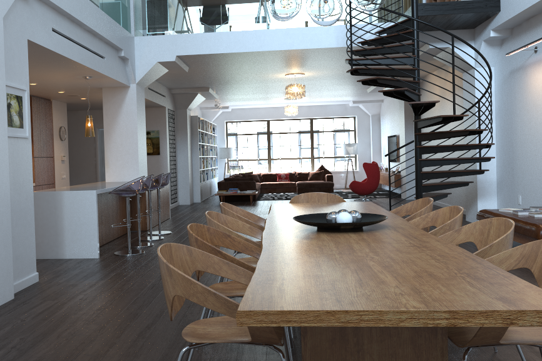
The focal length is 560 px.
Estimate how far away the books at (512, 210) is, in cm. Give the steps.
Edge pixels: (498, 209), (523, 209)
True span ≈ 30.0 cm
Span in the image = 523 - 498 = 25 px
Distance from the camera = focal length * true span / span in the image = 560 * 30.0 / 25 = 672.0 cm
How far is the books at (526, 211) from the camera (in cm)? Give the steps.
Edge pixels: (512, 211), (541, 210)
True span ≈ 34.2 cm
Span in the image = sqrt((541 - 512)^2 + (211 - 210)^2) = 29 px
Distance from the camera = focal length * true span / span in the image = 560 * 34.2 / 29 = 660.4 cm
